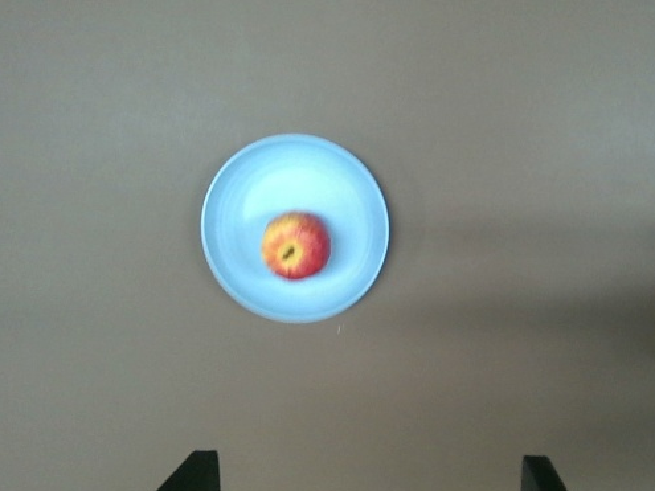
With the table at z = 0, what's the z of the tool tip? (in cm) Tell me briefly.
I'd estimate 43 centimetres.
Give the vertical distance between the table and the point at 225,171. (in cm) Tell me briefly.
It's 2 centimetres up.
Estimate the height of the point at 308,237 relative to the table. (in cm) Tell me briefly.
Its height is 6 centimetres.
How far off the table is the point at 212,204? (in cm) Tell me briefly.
It's 2 centimetres up.
